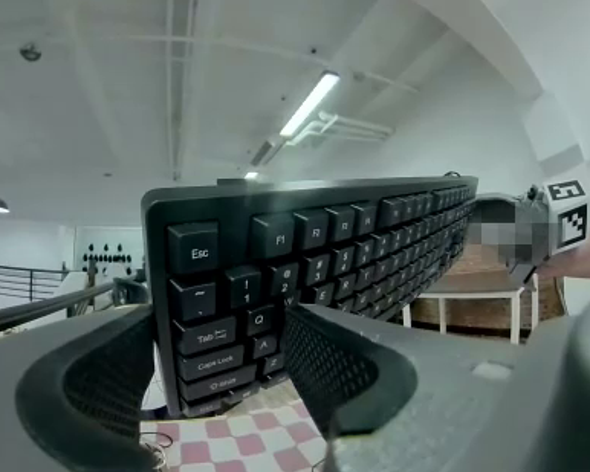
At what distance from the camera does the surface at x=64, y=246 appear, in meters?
Depth: 4.644 meters.
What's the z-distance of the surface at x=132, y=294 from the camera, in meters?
I'd say 0.945 meters.
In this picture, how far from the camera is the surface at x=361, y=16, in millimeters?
Maybe 1831 millimeters.
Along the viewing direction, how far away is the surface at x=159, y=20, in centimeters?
About 143.7 centimeters from the camera.
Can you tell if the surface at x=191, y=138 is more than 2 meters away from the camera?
yes
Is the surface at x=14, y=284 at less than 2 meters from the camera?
no
